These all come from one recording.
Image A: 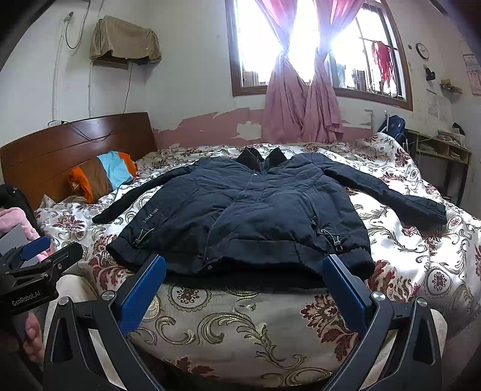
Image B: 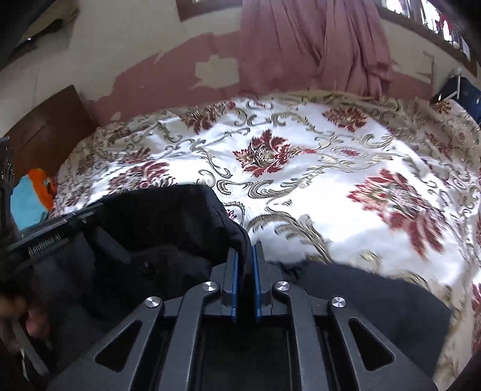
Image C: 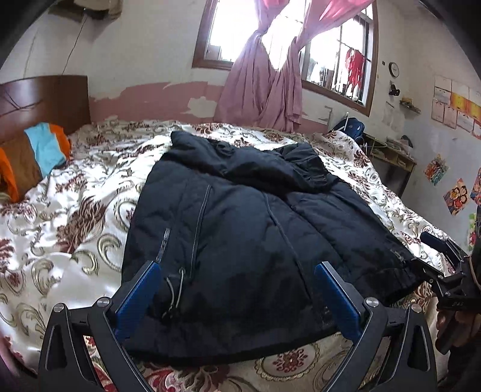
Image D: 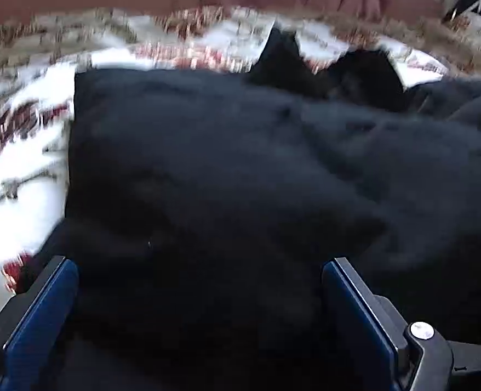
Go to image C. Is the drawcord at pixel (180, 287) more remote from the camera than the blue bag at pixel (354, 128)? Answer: no
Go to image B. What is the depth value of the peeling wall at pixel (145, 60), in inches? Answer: around 25 inches
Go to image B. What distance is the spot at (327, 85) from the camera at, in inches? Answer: around 23 inches
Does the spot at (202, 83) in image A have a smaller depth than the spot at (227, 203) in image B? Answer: no
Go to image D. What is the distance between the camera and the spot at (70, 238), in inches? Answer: around 5 inches
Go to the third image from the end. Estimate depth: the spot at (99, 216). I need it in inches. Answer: around 6 inches
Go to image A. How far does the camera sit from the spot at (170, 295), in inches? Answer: around 11 inches
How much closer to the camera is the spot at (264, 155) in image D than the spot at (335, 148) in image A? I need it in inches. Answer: 38 inches
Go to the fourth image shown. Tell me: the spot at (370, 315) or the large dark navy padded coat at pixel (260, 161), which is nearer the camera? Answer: the spot at (370, 315)
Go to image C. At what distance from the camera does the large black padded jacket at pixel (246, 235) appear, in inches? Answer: around 9 inches
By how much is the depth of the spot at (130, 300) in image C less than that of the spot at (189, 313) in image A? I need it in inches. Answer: 7 inches
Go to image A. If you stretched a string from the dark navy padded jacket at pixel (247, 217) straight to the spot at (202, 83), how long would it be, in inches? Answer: around 62 inches
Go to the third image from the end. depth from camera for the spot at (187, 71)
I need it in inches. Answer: around 27 inches
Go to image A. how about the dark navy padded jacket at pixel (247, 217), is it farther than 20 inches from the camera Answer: no
